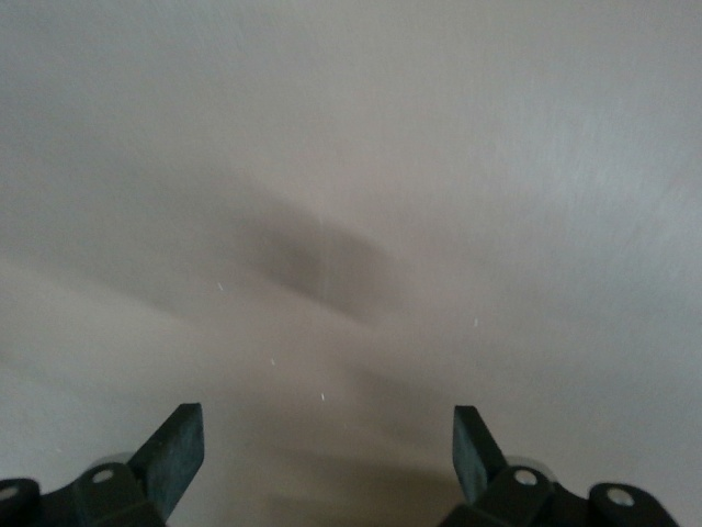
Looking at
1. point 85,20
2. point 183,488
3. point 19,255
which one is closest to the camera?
point 183,488

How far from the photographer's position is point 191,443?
14.1 centimetres

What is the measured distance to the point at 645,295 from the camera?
0.212m

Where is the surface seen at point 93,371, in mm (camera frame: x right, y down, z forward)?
(-150, 60, 243)

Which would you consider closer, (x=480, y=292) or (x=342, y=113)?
(x=342, y=113)

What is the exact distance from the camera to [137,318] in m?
0.229

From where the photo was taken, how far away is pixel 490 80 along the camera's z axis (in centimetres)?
18.1

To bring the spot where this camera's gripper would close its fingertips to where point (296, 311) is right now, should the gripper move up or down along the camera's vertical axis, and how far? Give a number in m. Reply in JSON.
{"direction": "up", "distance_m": 0.040}

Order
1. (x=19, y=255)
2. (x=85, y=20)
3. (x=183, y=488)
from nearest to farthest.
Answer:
(x=183, y=488) < (x=85, y=20) < (x=19, y=255)

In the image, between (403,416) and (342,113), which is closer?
(342,113)

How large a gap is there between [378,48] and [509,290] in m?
0.129

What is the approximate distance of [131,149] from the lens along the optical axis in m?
0.197

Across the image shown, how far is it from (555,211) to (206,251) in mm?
171

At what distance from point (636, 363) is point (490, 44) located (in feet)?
0.591

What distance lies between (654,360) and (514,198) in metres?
0.122

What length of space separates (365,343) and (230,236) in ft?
0.293

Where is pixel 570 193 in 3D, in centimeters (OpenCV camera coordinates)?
(10.0, -3.4, 19.6)

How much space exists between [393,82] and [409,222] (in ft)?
0.205

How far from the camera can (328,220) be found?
0.674 ft

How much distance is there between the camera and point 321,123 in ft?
0.622

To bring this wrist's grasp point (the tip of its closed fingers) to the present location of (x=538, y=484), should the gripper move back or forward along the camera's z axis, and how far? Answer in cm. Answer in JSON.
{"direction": "back", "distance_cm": 6.3}

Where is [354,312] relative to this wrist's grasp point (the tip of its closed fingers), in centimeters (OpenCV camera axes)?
(1.1, -3.9, 5.8)

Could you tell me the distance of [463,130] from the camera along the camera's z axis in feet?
0.618

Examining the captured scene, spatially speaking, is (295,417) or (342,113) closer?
(342,113)

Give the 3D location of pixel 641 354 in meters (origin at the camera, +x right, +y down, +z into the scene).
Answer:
(0.153, 0.046, 0.224)

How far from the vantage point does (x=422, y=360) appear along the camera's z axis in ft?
0.759

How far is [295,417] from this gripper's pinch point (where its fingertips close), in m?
0.092
